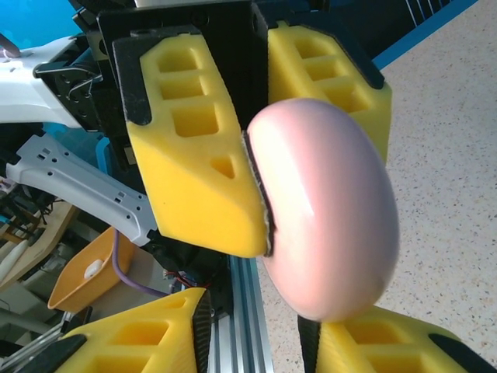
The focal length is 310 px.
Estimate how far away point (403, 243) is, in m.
0.358
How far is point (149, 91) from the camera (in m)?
0.074
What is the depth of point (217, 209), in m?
0.063
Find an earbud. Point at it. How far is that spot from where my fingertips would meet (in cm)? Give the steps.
Where the fingertips would meet: at (254, 302), depth ≈ 9.3 cm
Earbud: at (330, 266), depth ≈ 5.1 cm
Ahead = object depth - fingertip depth = 5.1 - 9.3 = -4.2 cm
Right of the fingertips ≈ 1.2 cm
Down from the fingertips ≈ -2.2 cm
Straight-line distance = √(ahead² + right² + down²) = √((-4.2)² + 1.2² + (-2.2)²) = 4.9 cm
